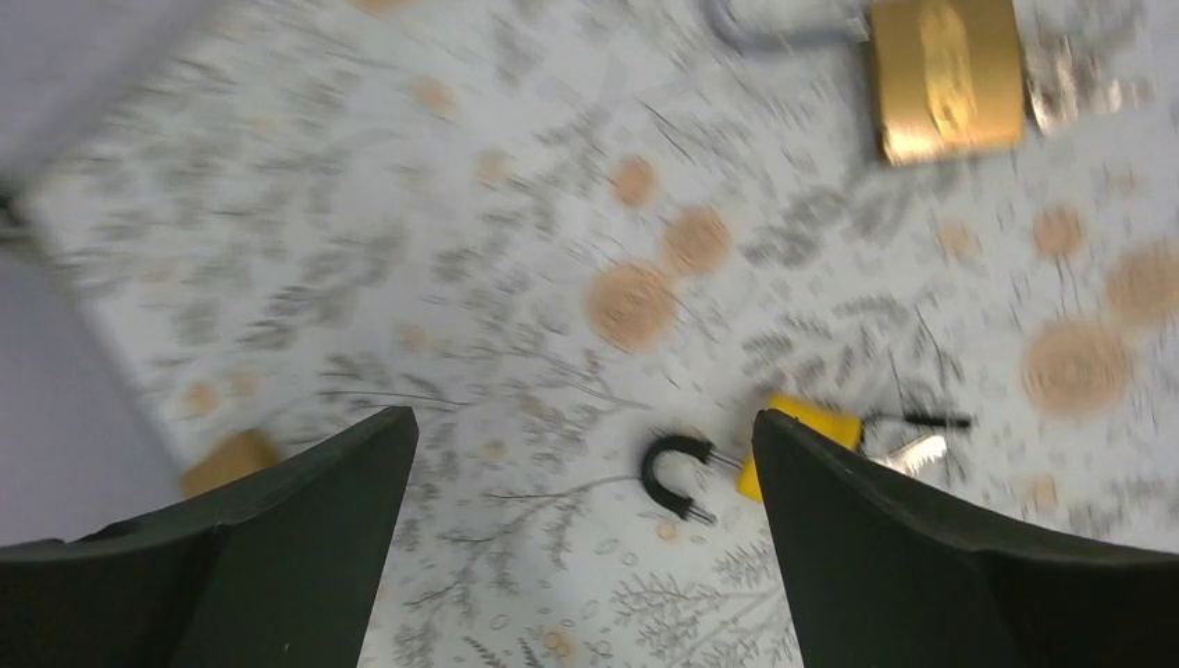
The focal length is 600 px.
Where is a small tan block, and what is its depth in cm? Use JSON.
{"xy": [227, 458], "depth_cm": 29.1}
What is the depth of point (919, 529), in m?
0.075
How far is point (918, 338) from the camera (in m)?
0.249
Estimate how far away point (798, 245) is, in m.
0.256
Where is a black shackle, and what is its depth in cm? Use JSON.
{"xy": [675, 473], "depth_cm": 26.9}
